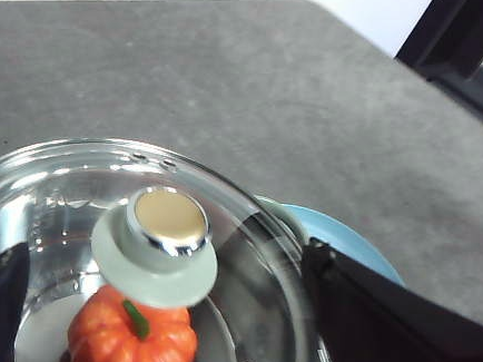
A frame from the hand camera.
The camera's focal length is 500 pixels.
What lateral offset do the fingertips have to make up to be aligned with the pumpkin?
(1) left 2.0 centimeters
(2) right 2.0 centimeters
(1) left 2.0 centimeters
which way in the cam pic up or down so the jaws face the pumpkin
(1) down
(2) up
(1) down
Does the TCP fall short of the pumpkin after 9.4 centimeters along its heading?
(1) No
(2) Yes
(2) Yes
